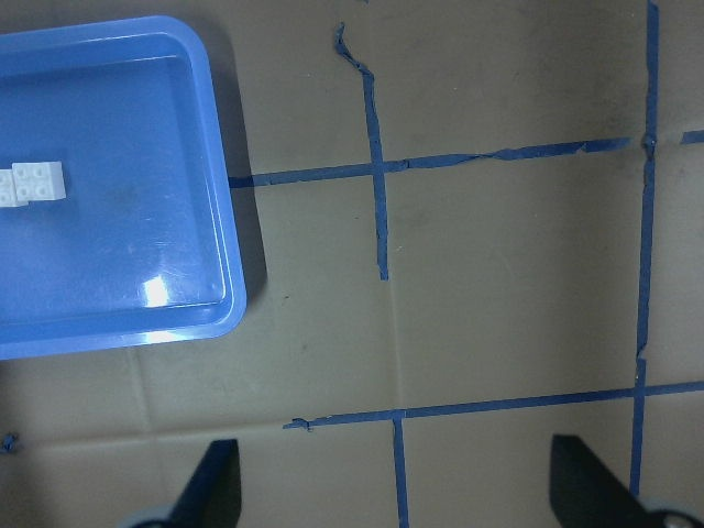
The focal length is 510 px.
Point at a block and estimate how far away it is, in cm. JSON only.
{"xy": [37, 180], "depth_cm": 42.7}
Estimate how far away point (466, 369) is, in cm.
49.4
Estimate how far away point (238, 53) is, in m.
0.42
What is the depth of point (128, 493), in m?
0.52
